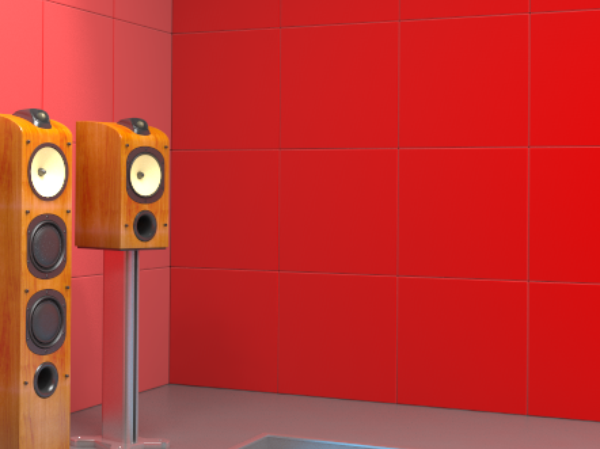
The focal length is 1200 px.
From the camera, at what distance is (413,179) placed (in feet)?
15.5

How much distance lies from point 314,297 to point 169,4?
1.39 metres

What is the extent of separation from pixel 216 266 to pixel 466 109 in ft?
4.01

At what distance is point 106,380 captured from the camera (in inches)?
152

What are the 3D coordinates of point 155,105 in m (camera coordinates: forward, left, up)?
(4.98, 0.60, 0.50)

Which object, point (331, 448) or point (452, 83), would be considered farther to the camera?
point (452, 83)

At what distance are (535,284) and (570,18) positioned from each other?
99cm

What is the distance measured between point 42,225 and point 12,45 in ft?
3.24

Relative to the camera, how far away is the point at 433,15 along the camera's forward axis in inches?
185

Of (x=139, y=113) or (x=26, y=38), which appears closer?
(x=26, y=38)

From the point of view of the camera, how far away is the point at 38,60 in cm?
416

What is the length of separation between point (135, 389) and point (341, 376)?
125cm

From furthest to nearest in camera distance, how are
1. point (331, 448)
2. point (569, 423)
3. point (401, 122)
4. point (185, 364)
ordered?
point (185, 364)
point (401, 122)
point (569, 423)
point (331, 448)

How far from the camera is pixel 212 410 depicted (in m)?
4.55

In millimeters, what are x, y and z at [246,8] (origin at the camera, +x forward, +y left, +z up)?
(4977, 223, 897)

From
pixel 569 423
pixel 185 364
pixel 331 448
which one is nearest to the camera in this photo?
pixel 331 448

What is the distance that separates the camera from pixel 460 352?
469 cm

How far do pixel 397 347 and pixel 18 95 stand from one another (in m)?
1.78

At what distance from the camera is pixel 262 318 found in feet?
16.3

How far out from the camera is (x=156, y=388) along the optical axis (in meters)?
5.02

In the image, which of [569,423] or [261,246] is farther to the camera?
[261,246]

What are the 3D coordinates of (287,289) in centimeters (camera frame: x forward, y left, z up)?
(494, 6, -26)

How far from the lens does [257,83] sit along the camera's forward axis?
497cm
